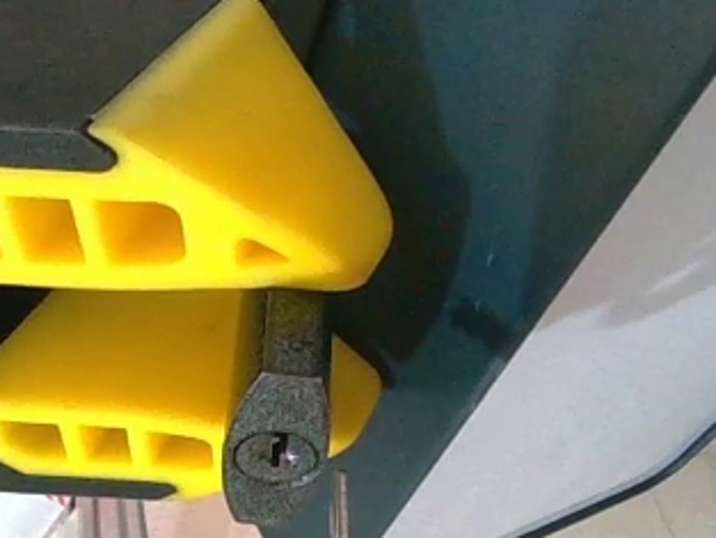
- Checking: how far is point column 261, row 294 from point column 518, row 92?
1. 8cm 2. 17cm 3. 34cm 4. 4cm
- 4
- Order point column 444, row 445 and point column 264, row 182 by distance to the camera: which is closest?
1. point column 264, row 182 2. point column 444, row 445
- 1
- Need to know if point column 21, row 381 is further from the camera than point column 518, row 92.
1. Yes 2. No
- 1
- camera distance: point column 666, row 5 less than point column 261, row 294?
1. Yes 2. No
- 1
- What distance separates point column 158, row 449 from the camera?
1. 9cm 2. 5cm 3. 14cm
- 3
